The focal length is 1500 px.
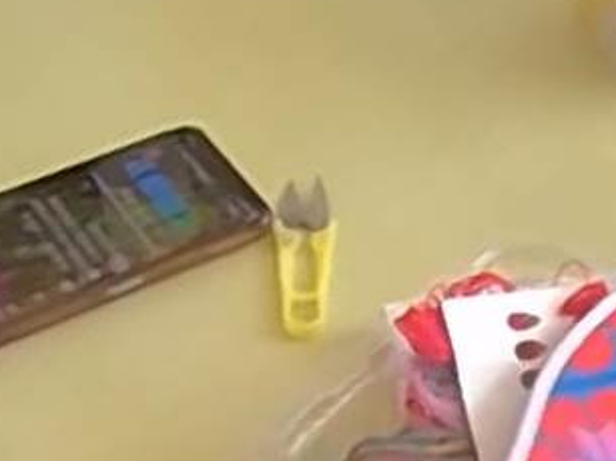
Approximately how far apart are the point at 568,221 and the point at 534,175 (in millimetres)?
34

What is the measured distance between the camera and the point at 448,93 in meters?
0.730

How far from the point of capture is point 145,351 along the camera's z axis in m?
0.616

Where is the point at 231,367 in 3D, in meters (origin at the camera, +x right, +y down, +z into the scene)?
(-0.031, 0.056, 0.616)

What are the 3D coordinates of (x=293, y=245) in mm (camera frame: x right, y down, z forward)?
(-6, 6, 642)

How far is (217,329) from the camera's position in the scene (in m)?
0.621

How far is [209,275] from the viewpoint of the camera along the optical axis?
0.630 metres

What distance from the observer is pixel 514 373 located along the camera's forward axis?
1.750 feet

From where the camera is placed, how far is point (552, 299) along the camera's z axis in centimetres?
55.4

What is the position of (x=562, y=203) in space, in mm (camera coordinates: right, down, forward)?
(115, -13, 676)

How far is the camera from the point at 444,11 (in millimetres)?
777

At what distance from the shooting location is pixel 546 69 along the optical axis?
0.745m

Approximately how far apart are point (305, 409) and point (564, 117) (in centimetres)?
27.1

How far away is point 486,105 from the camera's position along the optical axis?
28.57 inches

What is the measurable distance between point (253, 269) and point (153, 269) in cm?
4.1
